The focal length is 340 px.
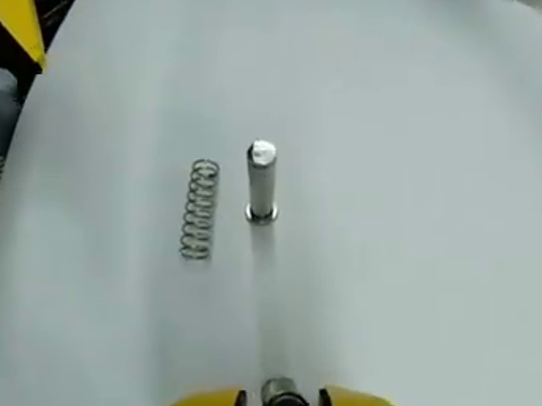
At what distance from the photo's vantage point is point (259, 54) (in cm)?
24.0

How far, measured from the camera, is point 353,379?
144 mm

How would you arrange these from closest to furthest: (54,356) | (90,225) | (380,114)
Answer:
(54,356)
(90,225)
(380,114)

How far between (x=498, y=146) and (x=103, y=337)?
0.975ft

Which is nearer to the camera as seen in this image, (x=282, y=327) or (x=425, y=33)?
(x=282, y=327)

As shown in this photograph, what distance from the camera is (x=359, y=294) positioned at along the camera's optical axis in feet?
0.537

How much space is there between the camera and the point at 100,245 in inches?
6.70

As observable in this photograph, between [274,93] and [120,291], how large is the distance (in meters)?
0.157

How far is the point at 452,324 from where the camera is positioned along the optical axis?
0.157m

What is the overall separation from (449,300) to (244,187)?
134 mm

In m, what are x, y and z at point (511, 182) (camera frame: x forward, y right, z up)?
(0.202, 0.177, 0.021)

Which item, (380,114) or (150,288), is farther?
(380,114)

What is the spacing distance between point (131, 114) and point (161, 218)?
85 millimetres

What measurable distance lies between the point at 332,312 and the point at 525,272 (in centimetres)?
13.9

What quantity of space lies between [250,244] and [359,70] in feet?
0.524

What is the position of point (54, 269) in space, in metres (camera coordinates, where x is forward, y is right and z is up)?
(0.163, -0.126, -0.035)

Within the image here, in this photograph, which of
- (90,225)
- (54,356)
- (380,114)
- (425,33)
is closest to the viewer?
(54,356)

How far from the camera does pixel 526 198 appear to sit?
0.197 m

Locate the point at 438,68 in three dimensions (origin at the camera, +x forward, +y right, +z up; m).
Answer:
(0.249, 0.143, 0.121)

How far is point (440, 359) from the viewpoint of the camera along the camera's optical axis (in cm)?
14.9

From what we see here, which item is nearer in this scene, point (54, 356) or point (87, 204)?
point (54, 356)

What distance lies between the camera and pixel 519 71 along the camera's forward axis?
27.0cm

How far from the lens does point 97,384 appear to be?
0.449 feet
